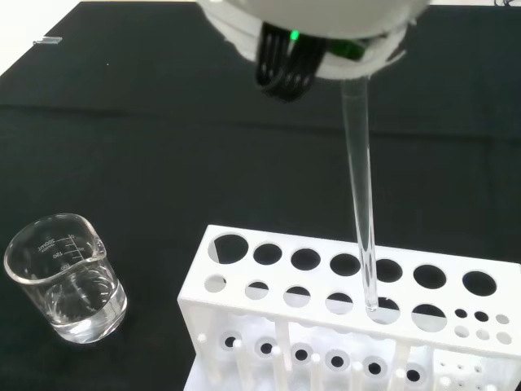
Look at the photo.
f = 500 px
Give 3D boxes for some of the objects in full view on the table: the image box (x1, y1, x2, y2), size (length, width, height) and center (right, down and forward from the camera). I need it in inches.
glass beaker: [4, 213, 127, 344]; [2.6, 2.6, 3.8]; [-6.2, 2.9, 16.5] in

